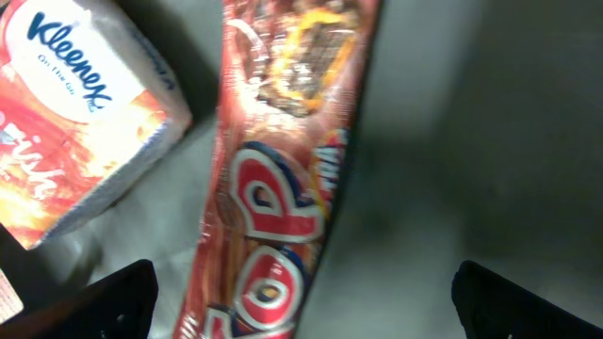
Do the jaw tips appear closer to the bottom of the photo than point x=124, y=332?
No.
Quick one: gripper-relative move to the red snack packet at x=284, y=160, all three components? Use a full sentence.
Seen from the gripper's frame, the fingertips reach the red snack packet at x=284, y=160 by moving 0.5 cm to the left, 3.5 cm up and 1.2 cm forward.
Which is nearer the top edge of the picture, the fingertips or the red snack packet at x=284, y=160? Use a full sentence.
The red snack packet at x=284, y=160 is nearer the top of the picture than the fingertips.
